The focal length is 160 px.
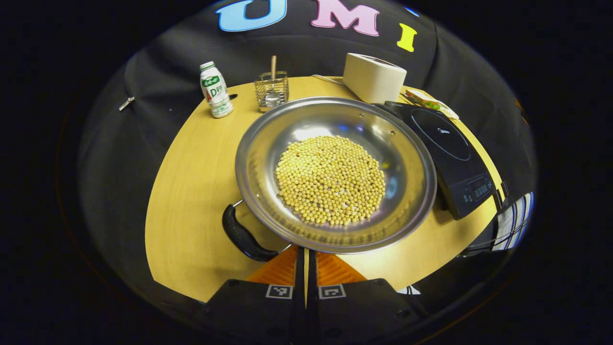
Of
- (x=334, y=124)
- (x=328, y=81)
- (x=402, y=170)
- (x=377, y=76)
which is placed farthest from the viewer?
(x=328, y=81)

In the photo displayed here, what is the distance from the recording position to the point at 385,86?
1.037 ft

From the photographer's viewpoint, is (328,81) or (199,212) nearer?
(199,212)

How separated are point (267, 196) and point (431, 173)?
0.213 m

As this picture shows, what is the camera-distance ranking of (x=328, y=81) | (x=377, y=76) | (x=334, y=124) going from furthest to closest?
(x=328, y=81) > (x=377, y=76) > (x=334, y=124)

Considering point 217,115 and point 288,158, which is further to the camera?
point 217,115

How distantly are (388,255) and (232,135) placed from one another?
40.2 cm

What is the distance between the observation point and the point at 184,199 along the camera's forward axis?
0.720 feet

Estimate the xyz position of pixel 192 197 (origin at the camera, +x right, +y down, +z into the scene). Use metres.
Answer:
(-0.209, 0.047, 0.223)

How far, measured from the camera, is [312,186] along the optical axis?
0.197m

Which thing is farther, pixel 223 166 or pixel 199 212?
pixel 223 166

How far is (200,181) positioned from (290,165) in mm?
186

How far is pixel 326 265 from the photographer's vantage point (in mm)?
96

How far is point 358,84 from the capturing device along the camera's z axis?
0.378 metres

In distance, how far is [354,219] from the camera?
0.174 metres

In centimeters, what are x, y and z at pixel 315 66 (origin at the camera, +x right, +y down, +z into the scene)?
(4.2, -55.4, 52.2)

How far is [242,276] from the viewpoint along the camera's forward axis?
0.154 m

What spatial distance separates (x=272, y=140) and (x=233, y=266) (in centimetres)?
21.4

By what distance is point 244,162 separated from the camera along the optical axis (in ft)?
0.504

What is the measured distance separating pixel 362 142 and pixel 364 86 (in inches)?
10.90

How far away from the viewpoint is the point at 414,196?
15.6 centimetres

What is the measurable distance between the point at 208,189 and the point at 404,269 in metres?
0.362

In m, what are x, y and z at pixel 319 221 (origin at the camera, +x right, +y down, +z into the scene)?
(0.016, 0.062, 0.174)
